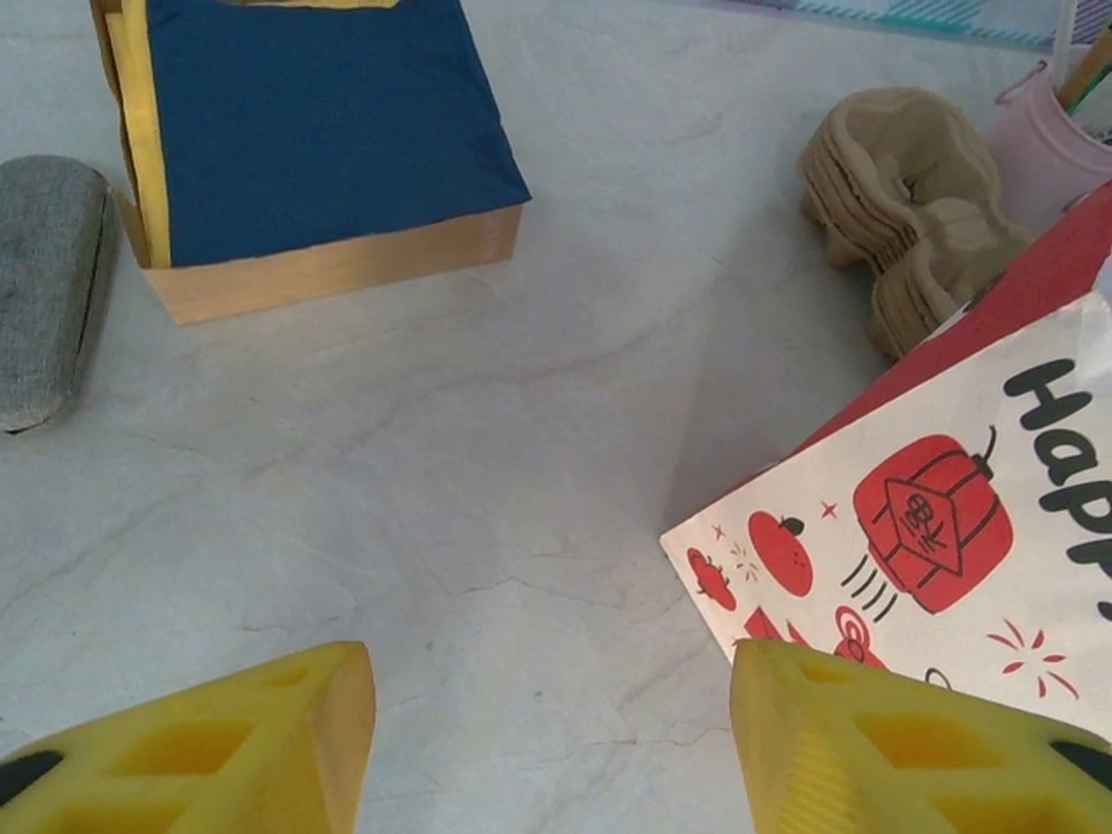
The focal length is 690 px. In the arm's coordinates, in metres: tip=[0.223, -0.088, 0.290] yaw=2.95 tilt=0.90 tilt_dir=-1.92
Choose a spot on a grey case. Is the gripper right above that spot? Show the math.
Grey case: at (56, 200)
Where the gripper would land: (441, 715)
Offset right in the picture ≈ -0.222 m
Offset up in the picture ≈ 0.253 m
Picture right, in the arm's axes = (cos(yaw), sin(yaw)) = (cos(2.95), sin(2.95)) = (-0.982, 0.190)
Picture up, in the arm's axes = (-sin(yaw), cos(yaw)) = (-0.190, -0.982)
Move = offset right · picture right + offset up · picture up = -0.222 · (-0.982, 0.190) + 0.253 · (-0.190, -0.982) = (0.170, -0.291) m
New position = tip + move = (0.223, -0.088) + (0.170, -0.291) = (0.393, -0.379) m
Distance to move = √(0.170² + (-0.291)²) = 0.337 m
Lined up (within 0.02 m)? 0.337 ≥ 0.02, so no
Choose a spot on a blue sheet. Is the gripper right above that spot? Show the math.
Blue sheet: at (322, 125)
Where the gripper would land: (441, 715)
Offset right in the picture ≈ -0.093 m
Offset up in the picture ≈ 0.329 m
Picture right, in the arm's axes = (cos(yaw), sin(yaw)) = (cos(2.95), sin(2.95)) = (-0.982, 0.190)
Picture up, in the arm's axes = (-sin(yaw), cos(yaw)) = (-0.190, -0.982)
Move = offset right · picture right + offset up · picture up = -0.093 · (-0.982, 0.190) + 0.329 · (-0.190, -0.982) = (0.029, -0.341) m
New position = tip + move = (0.223, -0.088) + (0.029, -0.341) = (0.252, -0.429) m
Distance to move = √(0.029² + (-0.341)²) = 0.342 m
Lined up (within 0.02 m)? 0.342 ≥ 0.02, so no
